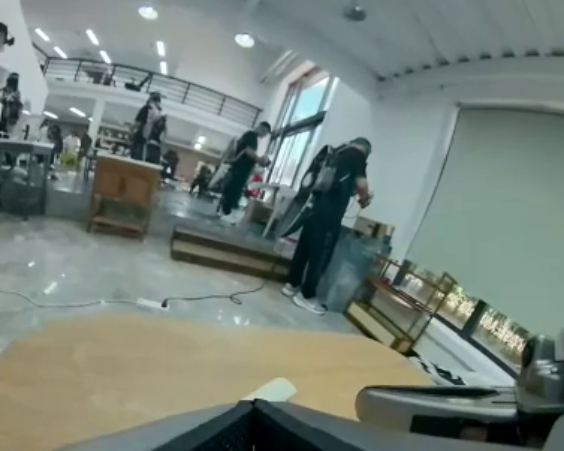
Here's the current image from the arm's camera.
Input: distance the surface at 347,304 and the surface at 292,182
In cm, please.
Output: 340 cm
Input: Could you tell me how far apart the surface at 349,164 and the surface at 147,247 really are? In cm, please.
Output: 190 cm
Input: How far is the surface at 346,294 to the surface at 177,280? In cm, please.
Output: 151 cm
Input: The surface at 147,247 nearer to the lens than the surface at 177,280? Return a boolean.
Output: false
